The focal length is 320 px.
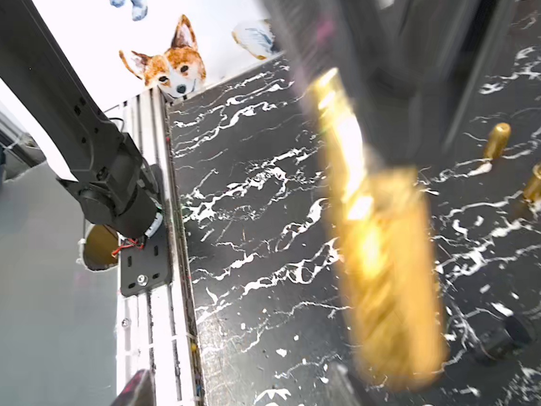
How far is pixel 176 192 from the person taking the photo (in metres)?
0.49

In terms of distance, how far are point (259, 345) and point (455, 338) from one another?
185 millimetres

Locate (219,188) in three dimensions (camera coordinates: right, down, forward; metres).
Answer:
(-0.077, -0.020, 0.465)

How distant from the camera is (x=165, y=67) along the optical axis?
0.63 m

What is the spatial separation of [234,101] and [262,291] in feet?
1.08

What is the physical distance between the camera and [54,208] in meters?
0.53

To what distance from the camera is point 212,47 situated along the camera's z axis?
63.3cm

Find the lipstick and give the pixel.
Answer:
[382,259]

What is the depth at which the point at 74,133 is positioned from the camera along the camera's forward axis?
0.28m

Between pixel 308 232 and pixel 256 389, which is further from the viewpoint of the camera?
pixel 308 232

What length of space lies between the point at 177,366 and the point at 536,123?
48.7 centimetres

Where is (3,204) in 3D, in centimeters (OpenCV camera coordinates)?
(-51.3, 0.2, 56.9)

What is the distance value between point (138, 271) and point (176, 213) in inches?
3.78

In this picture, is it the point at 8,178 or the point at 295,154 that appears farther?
the point at 8,178

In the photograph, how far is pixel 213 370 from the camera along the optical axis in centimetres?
33.7

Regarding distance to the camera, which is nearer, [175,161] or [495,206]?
[495,206]

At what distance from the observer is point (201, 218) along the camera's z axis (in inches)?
17.52

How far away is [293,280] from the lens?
36.8cm
